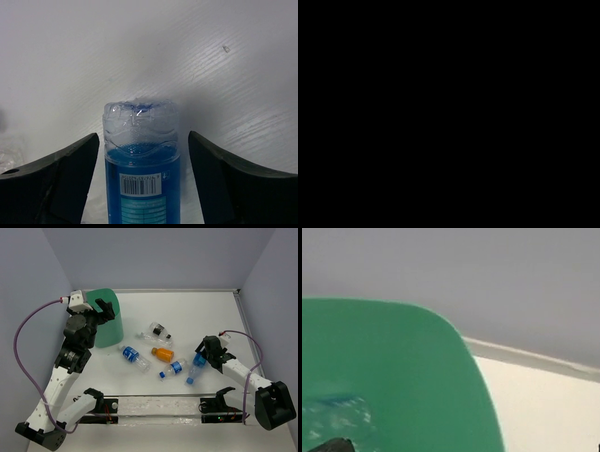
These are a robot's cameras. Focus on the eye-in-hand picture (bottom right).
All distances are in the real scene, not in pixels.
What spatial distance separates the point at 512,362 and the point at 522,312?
0.282 ft

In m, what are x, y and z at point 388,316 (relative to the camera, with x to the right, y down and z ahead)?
(-0.051, -0.018, 0.379)

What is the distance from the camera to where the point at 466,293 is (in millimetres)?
684

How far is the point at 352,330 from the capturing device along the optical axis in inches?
15.01

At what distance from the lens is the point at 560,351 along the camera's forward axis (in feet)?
2.468

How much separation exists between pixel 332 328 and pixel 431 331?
0.080m

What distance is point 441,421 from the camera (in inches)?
14.92

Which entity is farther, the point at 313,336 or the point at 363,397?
the point at 363,397

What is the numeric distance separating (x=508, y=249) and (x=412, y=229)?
0.134 meters

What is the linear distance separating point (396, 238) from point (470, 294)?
13.5cm

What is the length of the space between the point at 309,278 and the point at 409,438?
373 mm

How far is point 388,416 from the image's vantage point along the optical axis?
0.426 m

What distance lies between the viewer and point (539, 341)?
0.740 meters

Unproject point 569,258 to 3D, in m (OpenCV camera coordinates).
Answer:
(0.168, -0.112, 0.624)

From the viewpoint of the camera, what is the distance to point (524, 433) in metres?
0.631

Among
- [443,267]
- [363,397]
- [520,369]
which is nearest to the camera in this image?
[363,397]

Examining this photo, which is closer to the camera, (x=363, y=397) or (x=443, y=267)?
(x=363, y=397)

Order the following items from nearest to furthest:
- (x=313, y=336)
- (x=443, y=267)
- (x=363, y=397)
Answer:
(x=313, y=336)
(x=363, y=397)
(x=443, y=267)

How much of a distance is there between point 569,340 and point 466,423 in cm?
43.3

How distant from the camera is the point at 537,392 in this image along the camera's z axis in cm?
69.5

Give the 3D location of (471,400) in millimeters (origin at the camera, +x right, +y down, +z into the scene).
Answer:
(17, 47, 343)

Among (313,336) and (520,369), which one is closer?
(313,336)

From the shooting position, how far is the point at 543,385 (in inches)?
27.91
